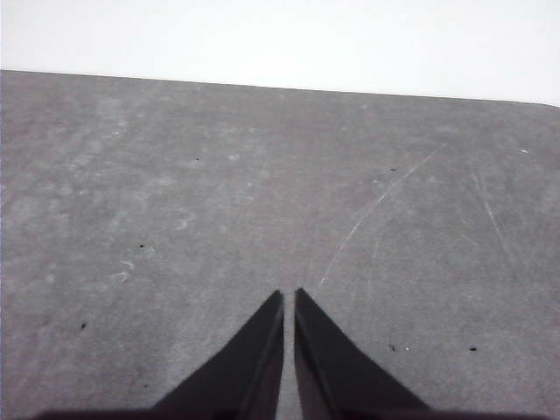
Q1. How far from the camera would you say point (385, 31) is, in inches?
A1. Around 25.5 in

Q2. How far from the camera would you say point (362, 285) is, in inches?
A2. Around 11.9 in

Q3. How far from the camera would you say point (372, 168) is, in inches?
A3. Around 18.4 in

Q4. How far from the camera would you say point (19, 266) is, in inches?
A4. Around 11.4 in

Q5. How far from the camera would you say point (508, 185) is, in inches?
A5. Around 18.0 in

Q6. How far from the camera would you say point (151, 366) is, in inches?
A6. Around 9.1 in

